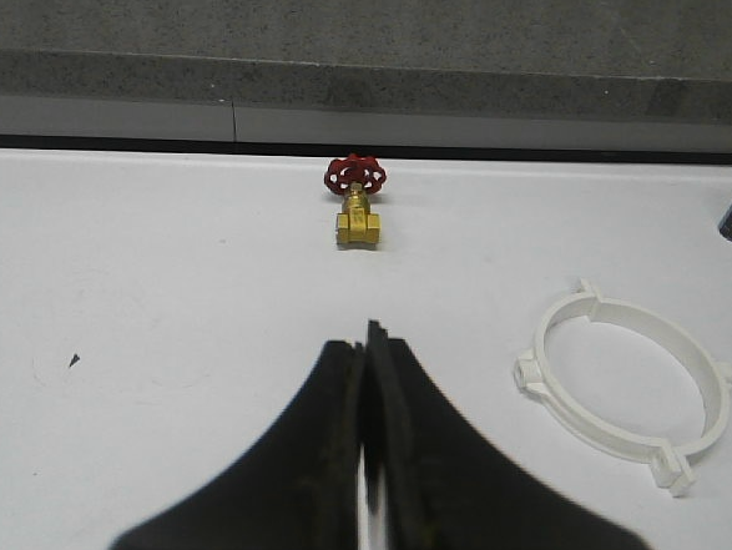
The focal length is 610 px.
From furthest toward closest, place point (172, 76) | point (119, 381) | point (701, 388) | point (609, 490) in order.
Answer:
point (172, 76) → point (701, 388) → point (119, 381) → point (609, 490)

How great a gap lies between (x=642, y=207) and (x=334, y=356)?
1.683ft

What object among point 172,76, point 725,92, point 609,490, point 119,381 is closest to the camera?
point 609,490

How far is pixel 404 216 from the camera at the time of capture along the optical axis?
524 mm

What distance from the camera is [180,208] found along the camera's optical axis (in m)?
0.509

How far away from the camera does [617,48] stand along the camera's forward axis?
561 mm

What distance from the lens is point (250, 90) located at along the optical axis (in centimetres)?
51.7

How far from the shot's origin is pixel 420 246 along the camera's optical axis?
50.0 centimetres

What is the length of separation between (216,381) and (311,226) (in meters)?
0.162

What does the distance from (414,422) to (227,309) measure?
365mm

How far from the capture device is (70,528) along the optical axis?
0.329m

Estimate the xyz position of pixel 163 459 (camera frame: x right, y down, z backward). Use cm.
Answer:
(-11.6, 10.5, -35.9)

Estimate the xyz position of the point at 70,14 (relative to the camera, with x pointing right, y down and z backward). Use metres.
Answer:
(-0.261, -0.230, -0.530)

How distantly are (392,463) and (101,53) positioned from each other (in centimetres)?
50.1

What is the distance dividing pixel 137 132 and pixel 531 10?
0.392 meters

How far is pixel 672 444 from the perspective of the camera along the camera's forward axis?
391mm

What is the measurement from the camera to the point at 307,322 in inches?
17.17

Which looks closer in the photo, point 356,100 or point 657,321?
point 657,321

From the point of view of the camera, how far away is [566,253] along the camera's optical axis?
0.505m

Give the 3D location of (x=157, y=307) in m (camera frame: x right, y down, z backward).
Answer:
(-0.147, 0.023, -0.435)

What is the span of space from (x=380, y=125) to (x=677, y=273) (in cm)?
28.3

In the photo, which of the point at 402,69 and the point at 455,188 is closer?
the point at 402,69

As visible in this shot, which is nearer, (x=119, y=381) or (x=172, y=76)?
(x=119, y=381)
